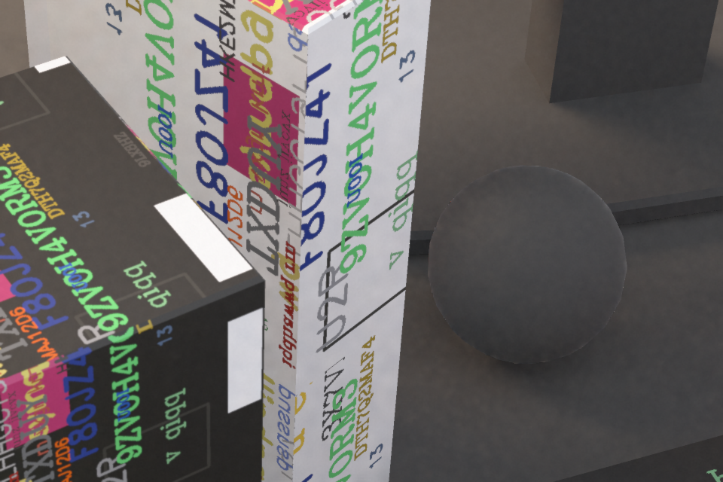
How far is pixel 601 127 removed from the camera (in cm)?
61.7

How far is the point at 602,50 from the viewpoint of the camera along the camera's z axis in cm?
61.7

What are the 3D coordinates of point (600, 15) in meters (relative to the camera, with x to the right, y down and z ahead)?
(0.077, -0.073, 0.607)

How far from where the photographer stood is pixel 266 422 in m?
0.457

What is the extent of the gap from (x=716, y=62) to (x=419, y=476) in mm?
212

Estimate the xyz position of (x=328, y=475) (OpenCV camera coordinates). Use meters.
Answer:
(-0.008, 0.059, 0.476)

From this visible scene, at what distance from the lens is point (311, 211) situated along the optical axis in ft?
1.333

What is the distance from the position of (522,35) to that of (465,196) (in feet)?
0.464

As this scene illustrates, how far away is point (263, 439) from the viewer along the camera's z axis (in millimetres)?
461

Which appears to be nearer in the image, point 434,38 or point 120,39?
point 120,39

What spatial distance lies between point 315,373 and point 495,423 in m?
0.102

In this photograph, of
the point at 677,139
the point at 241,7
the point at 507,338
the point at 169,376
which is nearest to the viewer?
the point at 169,376

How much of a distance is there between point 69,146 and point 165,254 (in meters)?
0.032

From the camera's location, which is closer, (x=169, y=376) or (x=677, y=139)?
(x=169, y=376)

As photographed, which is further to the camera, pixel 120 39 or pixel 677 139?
pixel 677 139

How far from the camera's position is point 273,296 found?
0.427 meters

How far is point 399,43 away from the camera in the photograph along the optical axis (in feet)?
1.315

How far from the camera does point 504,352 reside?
0.527 meters

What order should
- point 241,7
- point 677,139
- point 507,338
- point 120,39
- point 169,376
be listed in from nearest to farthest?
point 169,376 < point 241,7 < point 120,39 < point 507,338 < point 677,139

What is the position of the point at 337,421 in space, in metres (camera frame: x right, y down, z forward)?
(-0.006, 0.045, 0.465)

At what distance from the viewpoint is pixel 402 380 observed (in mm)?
541

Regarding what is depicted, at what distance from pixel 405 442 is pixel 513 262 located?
5.9 centimetres

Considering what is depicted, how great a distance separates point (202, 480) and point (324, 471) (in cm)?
15.4
